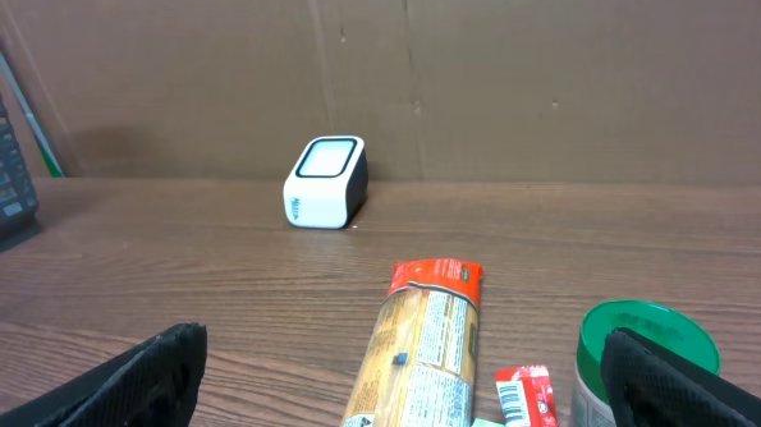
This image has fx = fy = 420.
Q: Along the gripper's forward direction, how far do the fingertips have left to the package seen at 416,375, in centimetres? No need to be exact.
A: ~13 cm
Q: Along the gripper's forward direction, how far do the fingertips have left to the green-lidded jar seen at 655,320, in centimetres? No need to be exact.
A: ~11 cm
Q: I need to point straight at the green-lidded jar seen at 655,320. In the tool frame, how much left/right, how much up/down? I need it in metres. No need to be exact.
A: right: 0.14 m / down: 0.09 m
